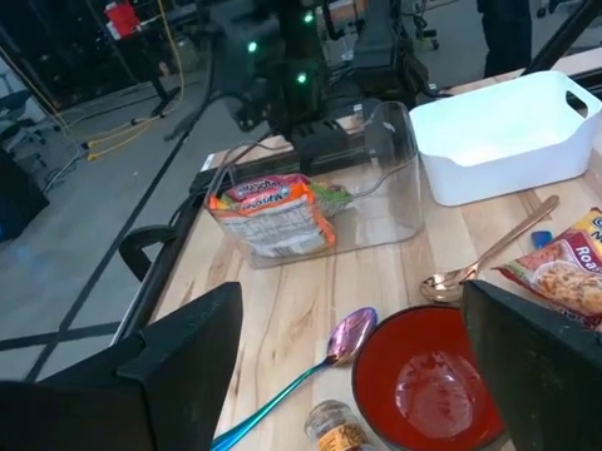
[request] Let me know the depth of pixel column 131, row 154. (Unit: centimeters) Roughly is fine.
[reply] It's about 390 cm away.
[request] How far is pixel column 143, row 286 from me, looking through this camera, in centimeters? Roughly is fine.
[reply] About 56 cm.
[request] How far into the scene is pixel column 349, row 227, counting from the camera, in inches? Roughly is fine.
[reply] The camera is 19 in from pixel column 349, row 227.
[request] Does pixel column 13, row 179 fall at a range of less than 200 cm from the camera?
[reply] No.
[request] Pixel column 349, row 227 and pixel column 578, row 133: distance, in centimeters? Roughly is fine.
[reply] About 27 cm apart.
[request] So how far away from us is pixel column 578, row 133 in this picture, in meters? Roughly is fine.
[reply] Roughly 0.42 m.
